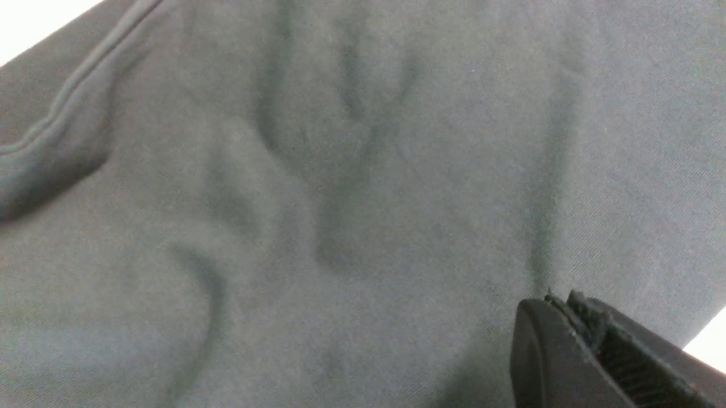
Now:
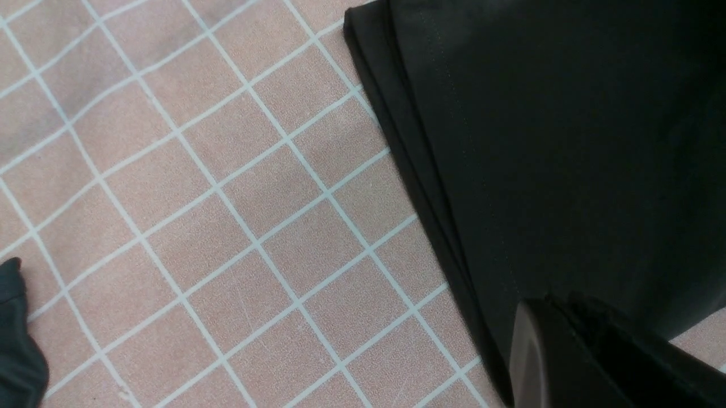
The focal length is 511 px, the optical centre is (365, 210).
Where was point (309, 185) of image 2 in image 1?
out of view
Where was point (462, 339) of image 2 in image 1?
out of view
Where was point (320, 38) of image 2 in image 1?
out of view
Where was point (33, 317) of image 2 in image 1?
out of view
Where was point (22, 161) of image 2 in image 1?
out of view
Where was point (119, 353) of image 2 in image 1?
out of view
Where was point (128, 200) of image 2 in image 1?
out of view
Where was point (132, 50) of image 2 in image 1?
out of view
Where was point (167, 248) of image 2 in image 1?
out of view
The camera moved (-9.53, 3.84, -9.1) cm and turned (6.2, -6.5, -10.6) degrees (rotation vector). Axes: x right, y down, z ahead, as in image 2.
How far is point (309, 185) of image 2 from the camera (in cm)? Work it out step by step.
Same point in image 1: out of view, so can't triangulate
Depth by eye ≈ 28.1 cm
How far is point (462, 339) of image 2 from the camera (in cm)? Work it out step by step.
Same point in image 1: out of view, so can't triangulate
Depth by eye ≈ 26.7 cm
